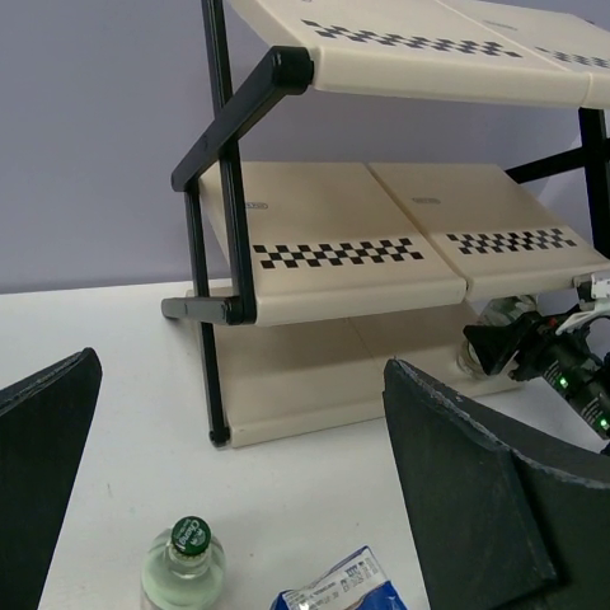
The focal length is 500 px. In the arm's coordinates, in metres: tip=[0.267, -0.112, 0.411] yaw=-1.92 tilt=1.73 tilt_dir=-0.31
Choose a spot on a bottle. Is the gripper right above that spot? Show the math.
Bottle: at (183, 566)
Spot straight below the gripper: below the image
Error right in the image ≈ 0.000 m
Error up in the image ≈ 0.036 m
Image right, in the arm's axes = (cos(yaw), sin(yaw)) = (cos(-1.92), sin(-1.92)) = (-0.342, -0.940)
Image up, in the arm's axes = (-sin(yaw), cos(yaw)) = (0.940, -0.342)
Move = error right × image right + error up × image up = 0.000 × (-0.342, -0.940) + 0.036 × (0.940, -0.342) = (0.034, -0.012) m
Target = tip + move = (0.267, -0.112) + (0.034, -0.012) = (0.301, -0.124) m
Distance to move = √(0.034² + (-0.012)²) = 0.036 m
Lined up (within 0.02 m)? 0.036 ≥ 0.02, so no
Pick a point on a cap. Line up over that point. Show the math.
Cap: at (189, 533)
Spot straight below the gripper: below the image
Error right in the image ≈ 0.000 m
Error up in the image ≈ 0.052 m
Image right, in the arm's axes = (cos(yaw), sin(yaw)) = (cos(-1.92), sin(-1.92)) = (-0.342, -0.940)
Image up, in the arm's axes = (-sin(yaw), cos(yaw)) = (0.940, -0.342)
Move = error right × image right + error up × image up = 0.000 × (-0.342, -0.940) + 0.052 × (0.940, -0.342) = (0.049, -0.018) m
Target = tip + move = (0.267, -0.112) + (0.049, -0.018) = (0.316, -0.130) m
Distance to move = √(0.049² + (-0.018)²) = 0.052 m
Lined up already (within 0.02 m)? 0.052 ≥ 0.02, so no
